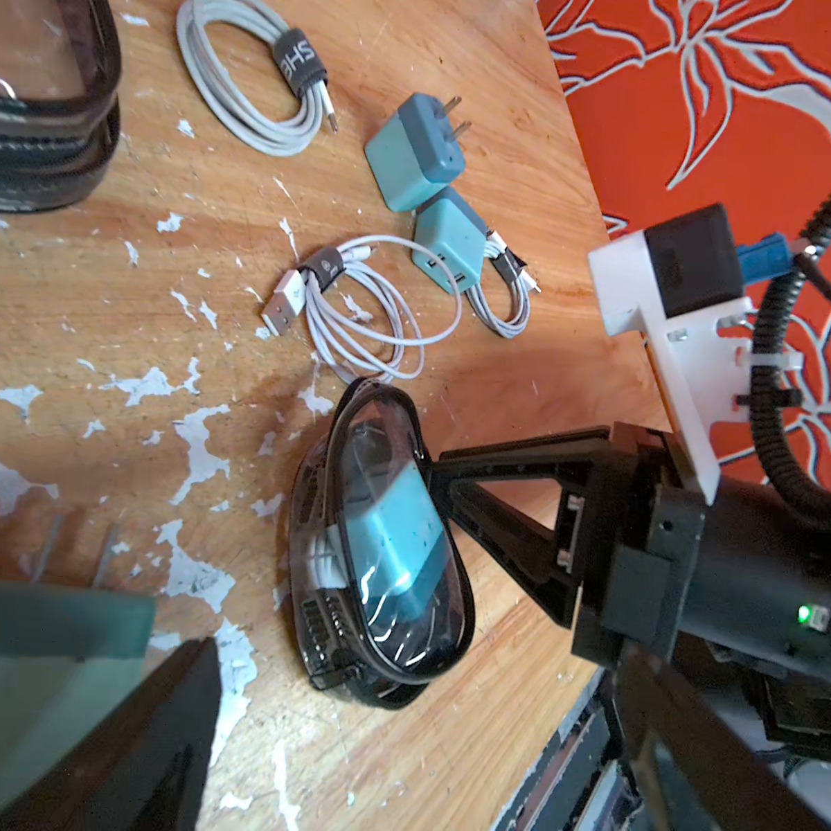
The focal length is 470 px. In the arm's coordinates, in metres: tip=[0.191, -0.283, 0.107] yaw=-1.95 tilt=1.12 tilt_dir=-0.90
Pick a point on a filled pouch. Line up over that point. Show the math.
Filled pouch: pixel (379, 555)
Spot straight below the gripper: (229, 652)
Gap right in the image ≈ 0.027 m
Gap up in the image ≈ 0.028 m
Image right, in the arm's axes = (cos(yaw), sin(yaw)) = (cos(-1.95), sin(-1.95)) = (-0.370, -0.929)
Image up, in the arm's axes = (-sin(yaw), cos(yaw)) = (0.929, -0.370)
Move = gap right × image right + gap up × image up = 0.027 × (-0.370, -0.929) + 0.028 × (0.929, -0.370) = (0.016, -0.035) m
New position = tip + move = (0.191, -0.283) + (0.016, -0.035) = (0.207, -0.318) m
Distance to move = √(0.016² + (-0.035)²) = 0.038 m
Lined up already (within 0.02 m)? 0.038 ≥ 0.02, so no
